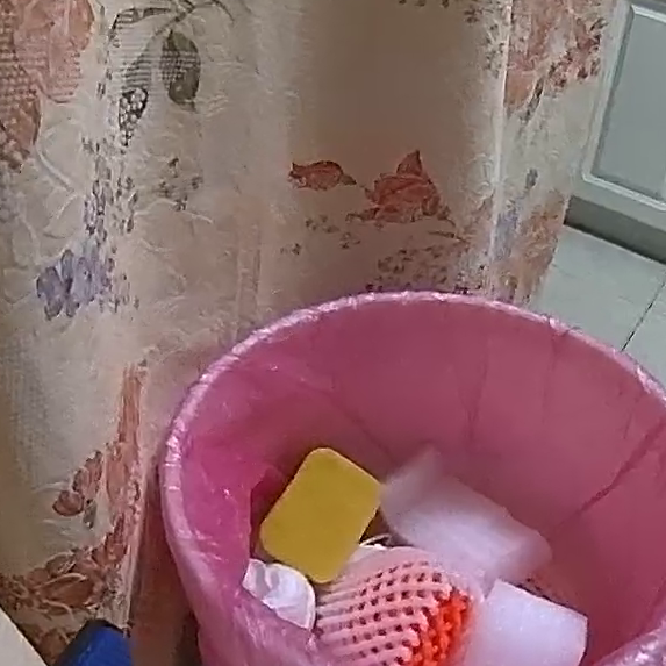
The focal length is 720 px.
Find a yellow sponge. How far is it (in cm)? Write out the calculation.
Pixel: (320, 511)
Edge pixels: (281, 490), (359, 543)
Size in the image = sqrt((359 - 281)^2 + (543 - 490)^2) = 94 px
Actual size: about 5.2 cm
Depth = focal length * actual size / size in the image = 720 * 5.2 / 94 = 39.8 cm
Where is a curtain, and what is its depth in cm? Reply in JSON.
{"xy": [151, 12], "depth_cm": 20.7}
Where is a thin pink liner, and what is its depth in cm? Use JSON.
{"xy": [663, 465], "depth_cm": 33.3}
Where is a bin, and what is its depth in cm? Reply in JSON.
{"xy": [448, 581], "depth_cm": 33.5}
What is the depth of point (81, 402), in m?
0.21
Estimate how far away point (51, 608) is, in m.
0.23
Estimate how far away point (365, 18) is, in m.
0.29
